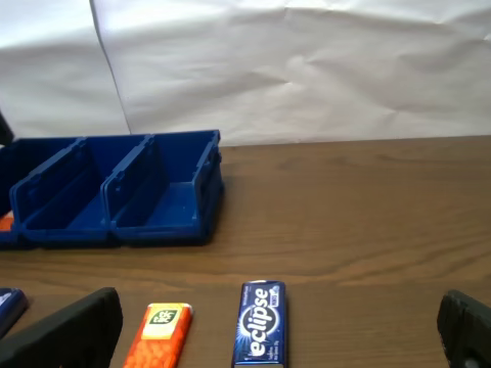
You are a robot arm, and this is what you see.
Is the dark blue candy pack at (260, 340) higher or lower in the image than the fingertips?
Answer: Lower
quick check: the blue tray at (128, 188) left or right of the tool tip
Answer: Left
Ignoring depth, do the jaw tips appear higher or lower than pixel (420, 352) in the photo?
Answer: Higher
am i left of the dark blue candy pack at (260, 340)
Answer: No
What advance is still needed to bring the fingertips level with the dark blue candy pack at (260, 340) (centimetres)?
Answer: 8.8 cm
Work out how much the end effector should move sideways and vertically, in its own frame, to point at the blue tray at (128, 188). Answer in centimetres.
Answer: Left: 18.1 cm and down: 10.8 cm
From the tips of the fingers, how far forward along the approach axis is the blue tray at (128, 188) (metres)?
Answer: 0.258 m
